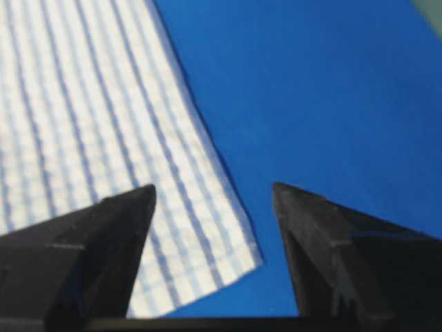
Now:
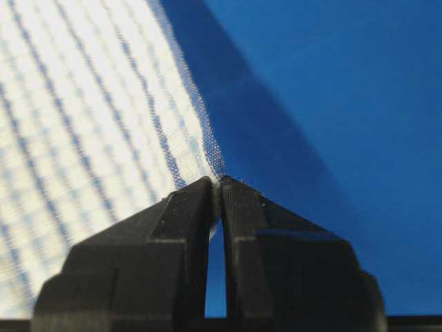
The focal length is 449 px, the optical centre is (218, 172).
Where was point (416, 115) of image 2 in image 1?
[383, 175]
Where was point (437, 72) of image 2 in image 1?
[402, 141]
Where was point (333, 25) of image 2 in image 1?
[320, 96]
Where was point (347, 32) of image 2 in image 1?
[331, 102]
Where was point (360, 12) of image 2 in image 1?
[342, 87]
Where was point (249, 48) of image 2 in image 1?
[250, 109]
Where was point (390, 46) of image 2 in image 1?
[365, 117]
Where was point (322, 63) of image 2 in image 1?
[309, 126]
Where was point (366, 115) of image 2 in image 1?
[342, 171]
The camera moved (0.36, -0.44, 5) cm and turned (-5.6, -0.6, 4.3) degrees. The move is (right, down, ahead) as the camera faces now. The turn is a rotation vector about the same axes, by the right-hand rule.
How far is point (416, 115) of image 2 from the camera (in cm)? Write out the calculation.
Match in image 1: (383, 175)
Lens distortion: small
With the camera's turn undone = (383, 175) rotated by (5.6, 0.6, -4.3) degrees = (387, 118)
Disparity in x = 387 - 416 = -29 px
Pixels from centre = 387 - 218 = 169 px
Depth = (focal length · move right - pixels from centre · move ahead) / disparity = (449 · 0.36 - 169 · 5) / (-29) = (161.64 - 845) / (-29) = -683.36 / (-29) = 23.6 cm
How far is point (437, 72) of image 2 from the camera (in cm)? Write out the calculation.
Match in image 1: (402, 141)
Lens distortion: small
With the camera's turn undone = (402, 141) rotated by (5.6, 0.6, -4.3) degrees = (405, 82)
Disparity in x = 405 - 437 = -32 px
Pixels from centre = 405 - 218 = 187 px
Depth = (focal length · move right - pixels from centre · move ahead) / disparity = (449 · 0.36 - 187 · 5) / (-32) = (161.64 - 935) / (-32) = -773.36 / (-32) = 24.2 cm
